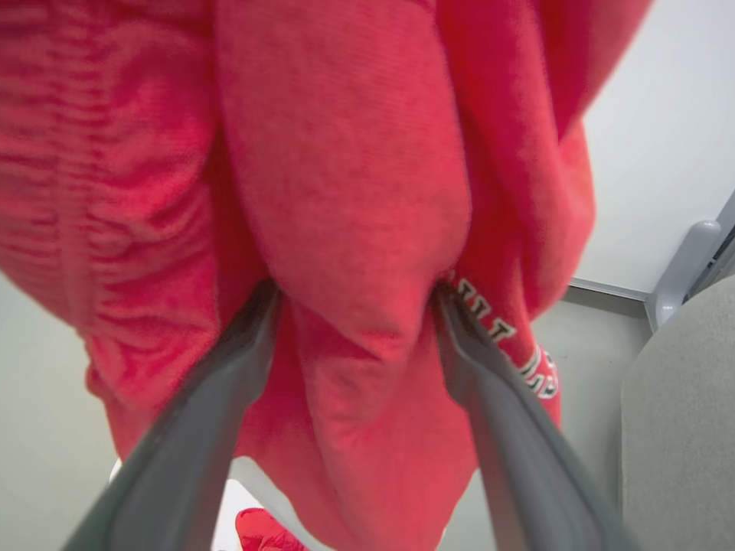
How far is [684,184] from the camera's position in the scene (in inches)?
21.31

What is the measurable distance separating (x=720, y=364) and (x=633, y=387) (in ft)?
0.473

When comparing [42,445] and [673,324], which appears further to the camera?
[42,445]

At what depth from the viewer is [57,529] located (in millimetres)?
466

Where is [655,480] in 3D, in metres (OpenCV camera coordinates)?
(0.265, 0.189, 0.338)

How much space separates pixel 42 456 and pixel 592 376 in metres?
0.891

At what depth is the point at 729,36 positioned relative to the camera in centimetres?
42.4

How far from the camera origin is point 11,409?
59.8 cm

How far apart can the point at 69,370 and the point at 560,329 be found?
3.022 feet

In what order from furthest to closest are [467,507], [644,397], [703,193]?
[703,193] → [467,507] → [644,397]

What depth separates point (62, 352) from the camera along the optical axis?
2.251 ft

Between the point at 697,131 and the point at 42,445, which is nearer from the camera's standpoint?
the point at 697,131

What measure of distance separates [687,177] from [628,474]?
426 millimetres

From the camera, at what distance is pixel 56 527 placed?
18.42 inches

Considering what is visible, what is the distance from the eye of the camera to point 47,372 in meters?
0.653

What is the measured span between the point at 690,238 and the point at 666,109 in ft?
0.713

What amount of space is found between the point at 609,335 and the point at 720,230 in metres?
0.247

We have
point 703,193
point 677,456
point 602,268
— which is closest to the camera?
point 677,456

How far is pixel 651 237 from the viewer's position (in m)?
0.609

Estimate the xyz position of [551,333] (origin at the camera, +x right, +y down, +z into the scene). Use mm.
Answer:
(348, 110, 713)

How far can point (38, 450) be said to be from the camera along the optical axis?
54.5 cm

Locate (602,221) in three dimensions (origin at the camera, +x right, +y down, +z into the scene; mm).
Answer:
(388, -89, 619)

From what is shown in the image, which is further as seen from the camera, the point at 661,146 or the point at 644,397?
the point at 661,146
